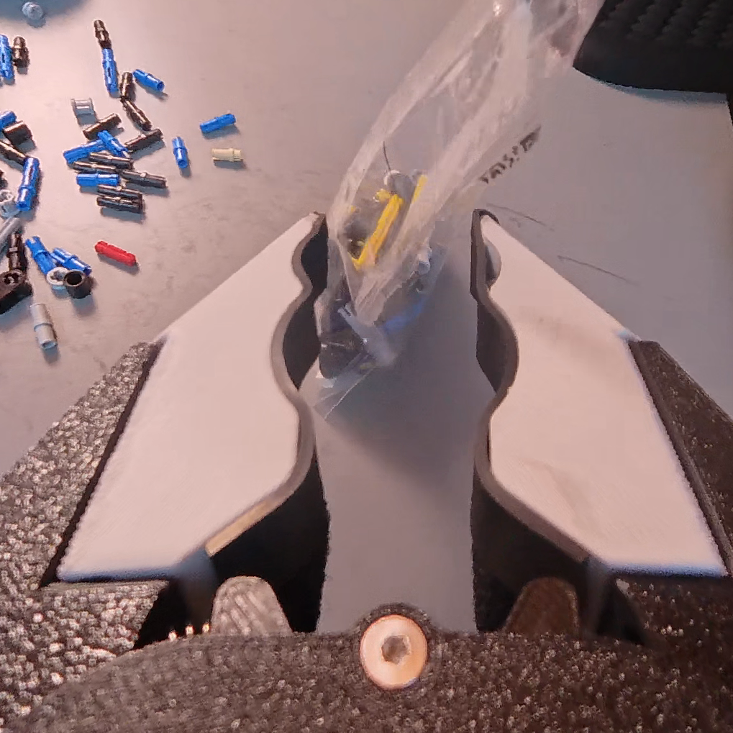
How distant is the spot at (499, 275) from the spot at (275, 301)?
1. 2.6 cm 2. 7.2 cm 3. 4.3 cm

3. 4.3 cm

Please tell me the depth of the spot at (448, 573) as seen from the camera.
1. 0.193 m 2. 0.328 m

1. 0.193 m

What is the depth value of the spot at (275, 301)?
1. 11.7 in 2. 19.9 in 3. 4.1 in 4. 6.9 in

3. 4.1 in

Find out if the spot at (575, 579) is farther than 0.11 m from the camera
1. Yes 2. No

2. No

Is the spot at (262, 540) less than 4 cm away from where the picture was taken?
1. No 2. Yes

1. No

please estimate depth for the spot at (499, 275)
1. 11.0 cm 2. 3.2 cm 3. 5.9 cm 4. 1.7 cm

1. 11.0 cm

